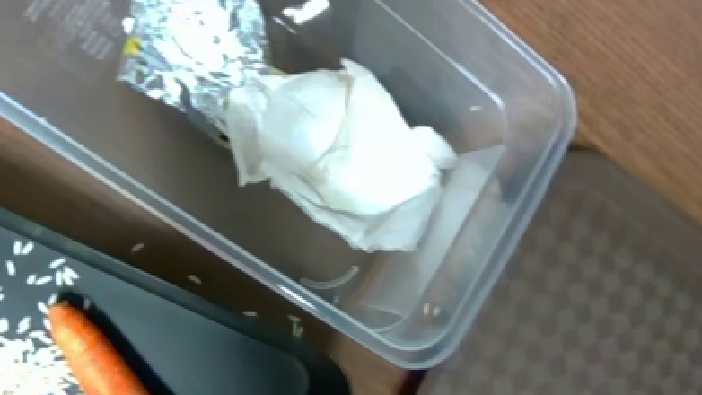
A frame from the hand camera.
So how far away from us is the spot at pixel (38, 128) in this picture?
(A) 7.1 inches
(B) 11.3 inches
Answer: (A)
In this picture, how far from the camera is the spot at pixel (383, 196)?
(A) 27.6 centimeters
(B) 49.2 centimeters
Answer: (A)
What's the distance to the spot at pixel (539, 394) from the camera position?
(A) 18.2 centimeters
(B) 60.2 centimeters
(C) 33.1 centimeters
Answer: (C)
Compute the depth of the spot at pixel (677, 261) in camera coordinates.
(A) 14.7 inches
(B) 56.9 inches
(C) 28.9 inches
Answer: (A)
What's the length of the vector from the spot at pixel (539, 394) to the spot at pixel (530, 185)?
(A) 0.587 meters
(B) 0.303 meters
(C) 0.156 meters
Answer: (C)
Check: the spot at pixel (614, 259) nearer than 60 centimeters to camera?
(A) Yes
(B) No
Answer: (A)
